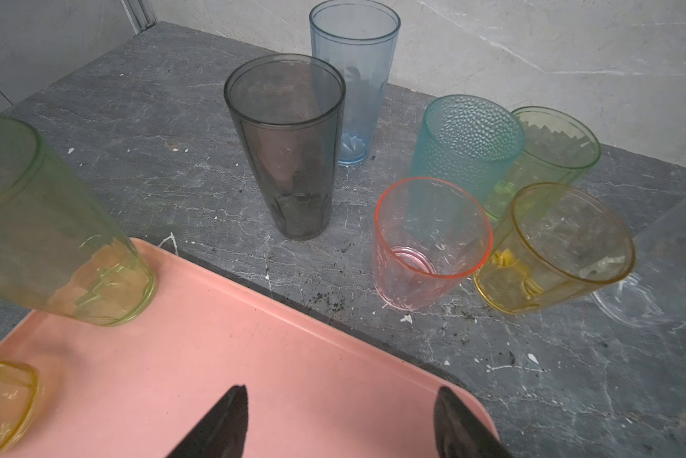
- How far do I shift left or right to line up with the salmon-pink tray at pixel (340, 402)?
- 0.2 cm to the right
- How much farther forward along the gripper's axis is the salmon-pink tray at pixel (340, 402) than the fingertips?
[A] 14.1 cm
[B] 3.9 cm
[C] 2.1 cm
[D] 7.4 cm
- [D]
